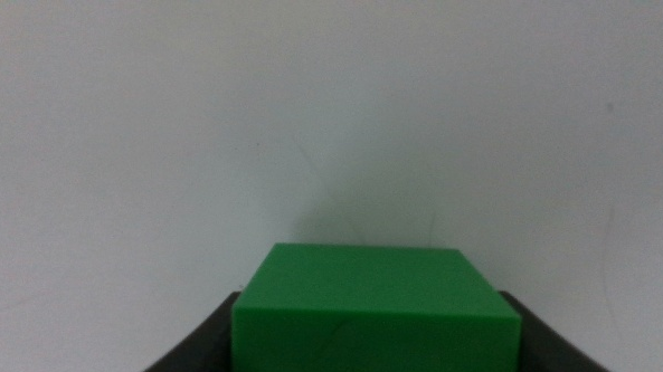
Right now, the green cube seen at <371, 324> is 1.0 inches from the gripper tips.
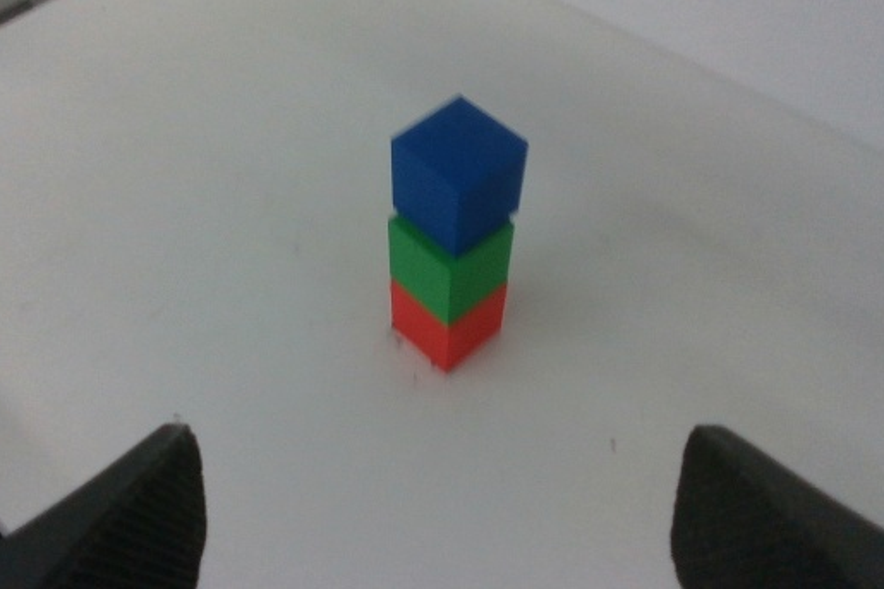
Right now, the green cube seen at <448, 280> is 11.2 inches from the gripper tips.
